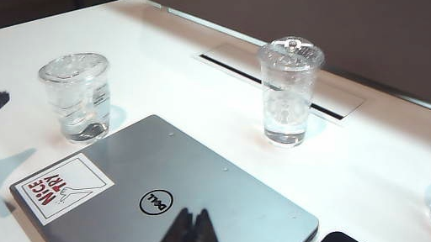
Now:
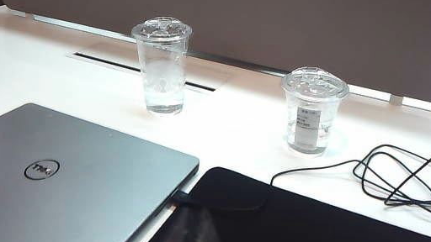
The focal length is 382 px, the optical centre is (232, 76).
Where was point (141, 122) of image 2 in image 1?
[258, 151]
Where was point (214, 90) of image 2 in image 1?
[342, 118]
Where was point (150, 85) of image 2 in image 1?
[270, 112]
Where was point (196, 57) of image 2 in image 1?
[324, 70]
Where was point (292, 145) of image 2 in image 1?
out of view
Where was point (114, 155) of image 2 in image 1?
[226, 197]
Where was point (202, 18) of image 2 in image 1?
[336, 30]
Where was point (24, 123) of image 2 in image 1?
[146, 140]
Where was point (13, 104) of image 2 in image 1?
[140, 111]
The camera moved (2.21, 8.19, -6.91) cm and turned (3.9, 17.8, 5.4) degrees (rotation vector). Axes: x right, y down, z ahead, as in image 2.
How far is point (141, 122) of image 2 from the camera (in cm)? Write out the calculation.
Same point in image 1: (258, 151)
Lens distortion: small
Corrected for the turn = (258, 151) rotated by (-3.9, -17.8, -5.4) degrees = (146, 184)
Shift in y = 184 - 122 = 62 px
Pixels from centre = 184 - 76 = 108 px
Depth = (focal length · move down - pixels from centre · move ahead) / shift = (382 · 8.19 - 108 · (-6.91)) / 62 = (3128.58 - (-746.28)) / 62 = 3874.86 / 62 = 62.5 cm
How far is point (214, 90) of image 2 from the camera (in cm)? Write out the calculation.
Same point in image 1: (342, 118)
Lens distortion: small
Corrected for the turn = (342, 118) rotated by (-3.9, -17.8, -5.4) degrees = (225, 138)
Shift in y = 138 - 90 = 48 px
Pixels from centre = 138 - 76 = 62 px
Depth = (focal length · move down - pixels from centre · move ahead) / shift = (382 · 8.19 - 62 · (-6.91)) / 48 = (3128.58 - (-428.42)) / 48 = 3557 / 48 = 74.1 cm
